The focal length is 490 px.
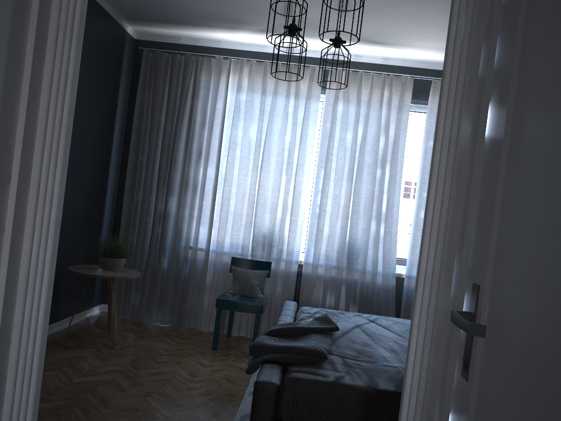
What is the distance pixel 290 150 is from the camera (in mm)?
4823

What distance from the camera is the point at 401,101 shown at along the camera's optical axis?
15.6 ft

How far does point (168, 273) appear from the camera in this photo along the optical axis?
4948 mm

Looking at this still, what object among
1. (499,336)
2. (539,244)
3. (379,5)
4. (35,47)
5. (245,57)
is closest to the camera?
(539,244)

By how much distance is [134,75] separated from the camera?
5.22 m

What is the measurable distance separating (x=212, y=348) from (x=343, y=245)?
158cm

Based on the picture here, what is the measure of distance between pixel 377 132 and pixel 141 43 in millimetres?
2686

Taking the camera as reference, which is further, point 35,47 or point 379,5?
point 379,5

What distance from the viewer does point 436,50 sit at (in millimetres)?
4602

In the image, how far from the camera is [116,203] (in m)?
5.23

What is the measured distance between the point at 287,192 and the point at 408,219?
139cm

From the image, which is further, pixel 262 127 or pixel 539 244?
pixel 262 127

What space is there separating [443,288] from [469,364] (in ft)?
0.67

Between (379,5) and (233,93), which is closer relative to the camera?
(379,5)

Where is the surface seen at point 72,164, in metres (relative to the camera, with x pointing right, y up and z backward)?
(-1.81, 0.47, -4.23)

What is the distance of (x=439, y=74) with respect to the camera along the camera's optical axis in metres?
4.99

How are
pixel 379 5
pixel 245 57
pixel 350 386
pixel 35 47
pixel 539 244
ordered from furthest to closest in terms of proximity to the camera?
pixel 245 57, pixel 379 5, pixel 350 386, pixel 35 47, pixel 539 244

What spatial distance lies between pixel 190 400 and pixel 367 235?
238cm

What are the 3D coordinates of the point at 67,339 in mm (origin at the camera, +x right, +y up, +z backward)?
(-1800, -1026, -4109)

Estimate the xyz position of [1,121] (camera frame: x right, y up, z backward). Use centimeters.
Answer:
(-66, 23, -115)

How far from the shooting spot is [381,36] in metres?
4.44

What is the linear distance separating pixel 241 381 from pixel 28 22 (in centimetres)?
298

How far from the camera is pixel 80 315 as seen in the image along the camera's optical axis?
15.5ft
